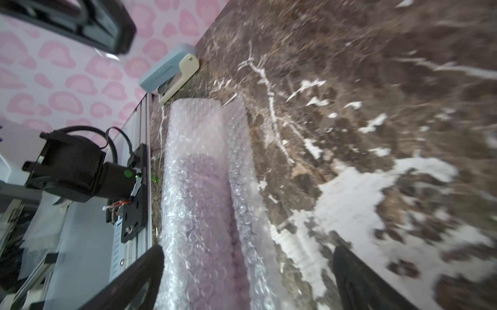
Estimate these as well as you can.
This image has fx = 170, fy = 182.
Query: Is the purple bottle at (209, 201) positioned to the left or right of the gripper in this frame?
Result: left
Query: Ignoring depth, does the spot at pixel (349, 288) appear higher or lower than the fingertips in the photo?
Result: In the photo, the spot at pixel (349, 288) appears lower than the fingertips.
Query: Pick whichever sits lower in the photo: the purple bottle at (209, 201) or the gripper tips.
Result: In the photo, the gripper tips appear lower than the purple bottle at (209, 201).
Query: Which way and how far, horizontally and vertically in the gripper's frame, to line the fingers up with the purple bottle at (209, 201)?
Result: It's 3.7 centimetres to the left and 2.5 centimetres down.
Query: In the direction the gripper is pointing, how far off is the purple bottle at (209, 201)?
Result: 7.0 centimetres ahead.
